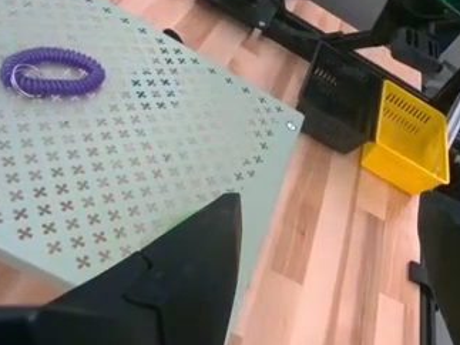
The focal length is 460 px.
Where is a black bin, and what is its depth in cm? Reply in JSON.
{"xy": [342, 86], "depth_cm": 71.2}
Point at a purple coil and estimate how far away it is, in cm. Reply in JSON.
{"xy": [36, 86], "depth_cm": 28.2}
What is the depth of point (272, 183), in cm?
33.5
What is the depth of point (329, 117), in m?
0.57
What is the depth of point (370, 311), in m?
0.48
